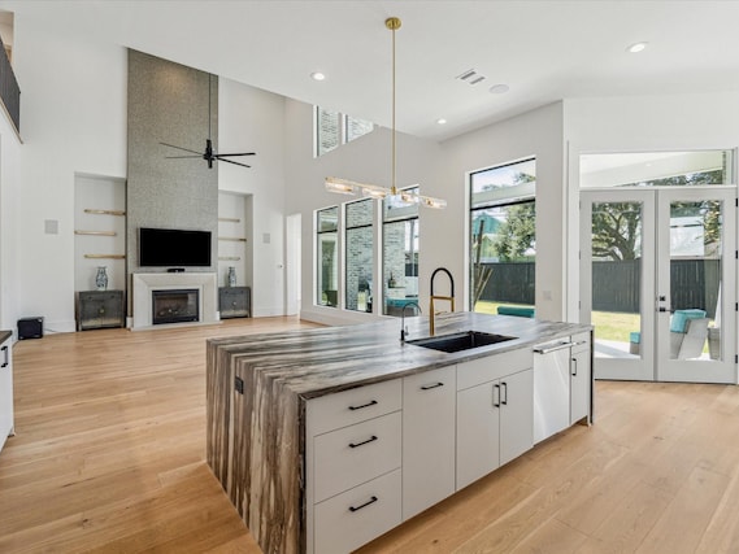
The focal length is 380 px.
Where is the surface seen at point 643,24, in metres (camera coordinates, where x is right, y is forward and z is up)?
(2.18, 3.09, 2.01)

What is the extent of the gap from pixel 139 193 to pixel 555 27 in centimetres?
791

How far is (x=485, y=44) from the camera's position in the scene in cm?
338

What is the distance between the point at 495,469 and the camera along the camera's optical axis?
2.32 m

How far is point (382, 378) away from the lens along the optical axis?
67.3 inches

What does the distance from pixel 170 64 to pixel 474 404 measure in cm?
950

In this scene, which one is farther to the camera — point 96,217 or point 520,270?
point 96,217

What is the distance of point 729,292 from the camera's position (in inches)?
172

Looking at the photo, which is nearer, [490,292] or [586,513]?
[586,513]

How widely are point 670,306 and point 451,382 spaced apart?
12.6ft

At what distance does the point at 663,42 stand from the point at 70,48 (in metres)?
9.57

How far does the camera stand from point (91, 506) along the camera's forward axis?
2.04 meters

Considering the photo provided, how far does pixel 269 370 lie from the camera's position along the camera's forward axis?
5.70 feet

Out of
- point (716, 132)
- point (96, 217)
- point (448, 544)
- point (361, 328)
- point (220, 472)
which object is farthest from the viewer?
point (96, 217)

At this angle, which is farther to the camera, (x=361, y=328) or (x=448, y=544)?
(x=361, y=328)

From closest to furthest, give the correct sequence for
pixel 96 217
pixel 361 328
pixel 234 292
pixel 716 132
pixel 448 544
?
pixel 448 544, pixel 361 328, pixel 716 132, pixel 96 217, pixel 234 292

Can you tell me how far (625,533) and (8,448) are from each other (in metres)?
3.86

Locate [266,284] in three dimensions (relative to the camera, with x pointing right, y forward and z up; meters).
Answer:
(-2.64, 9.81, -0.20)

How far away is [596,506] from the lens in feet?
6.94

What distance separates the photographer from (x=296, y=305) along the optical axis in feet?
34.5

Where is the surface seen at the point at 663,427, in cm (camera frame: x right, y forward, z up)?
(239, 317, -123)

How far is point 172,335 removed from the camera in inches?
283

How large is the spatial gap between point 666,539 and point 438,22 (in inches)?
142
